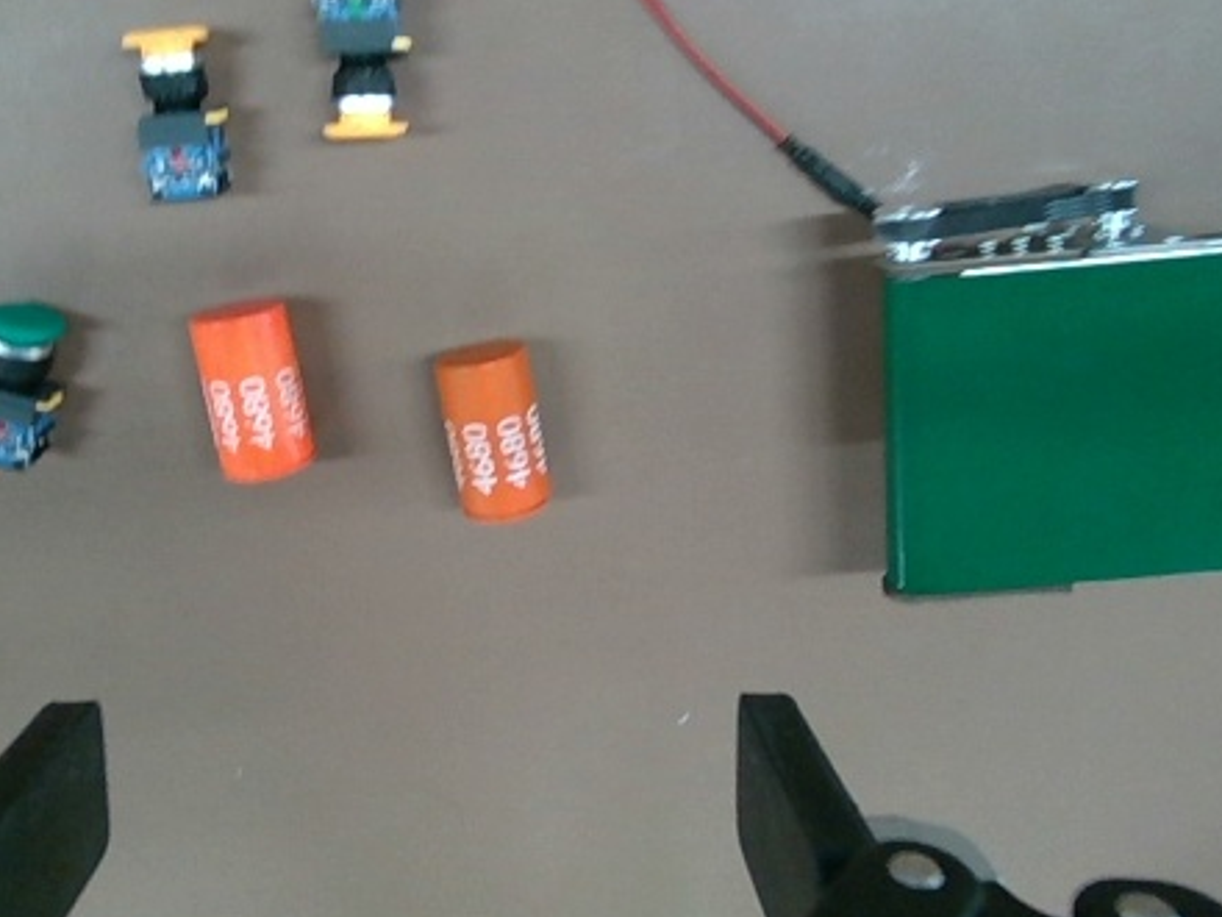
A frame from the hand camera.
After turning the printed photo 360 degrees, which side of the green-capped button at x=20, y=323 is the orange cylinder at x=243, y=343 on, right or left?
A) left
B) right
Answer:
B
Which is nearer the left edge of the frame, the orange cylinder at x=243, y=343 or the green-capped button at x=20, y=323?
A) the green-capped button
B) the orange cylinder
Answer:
A
